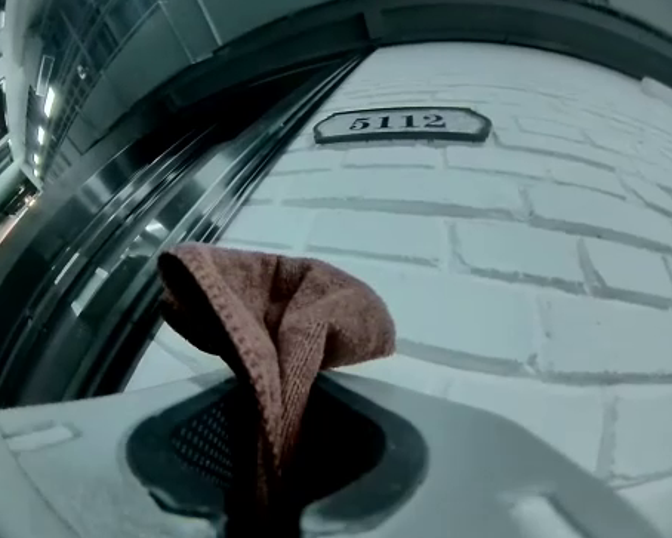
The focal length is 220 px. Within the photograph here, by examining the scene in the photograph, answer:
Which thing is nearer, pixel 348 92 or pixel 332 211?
pixel 332 211

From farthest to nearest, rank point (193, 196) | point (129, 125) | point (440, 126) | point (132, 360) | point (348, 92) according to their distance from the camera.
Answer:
point (129, 125) > point (348, 92) > point (440, 126) > point (193, 196) > point (132, 360)

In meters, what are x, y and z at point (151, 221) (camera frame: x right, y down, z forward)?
(-0.230, -0.058, 0.217)

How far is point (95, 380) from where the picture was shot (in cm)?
11.7

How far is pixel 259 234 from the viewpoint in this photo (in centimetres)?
22.5

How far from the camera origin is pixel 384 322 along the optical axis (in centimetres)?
11.6

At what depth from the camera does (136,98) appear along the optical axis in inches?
53.16

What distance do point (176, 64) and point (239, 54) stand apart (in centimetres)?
54.4

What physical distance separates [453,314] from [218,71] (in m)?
2.462

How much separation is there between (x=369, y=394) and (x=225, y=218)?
0.239 meters

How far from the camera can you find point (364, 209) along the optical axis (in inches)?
8.59

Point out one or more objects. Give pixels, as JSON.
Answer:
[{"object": "rust-brown woven cloth", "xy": [286, 313]}]

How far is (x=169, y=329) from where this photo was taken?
170 mm

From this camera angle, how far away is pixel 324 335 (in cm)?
9.9

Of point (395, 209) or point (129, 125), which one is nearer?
point (395, 209)

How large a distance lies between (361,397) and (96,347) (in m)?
0.222

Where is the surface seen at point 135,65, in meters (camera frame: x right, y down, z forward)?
(-1.738, -1.904, 1.043)

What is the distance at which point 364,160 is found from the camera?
0.885 feet
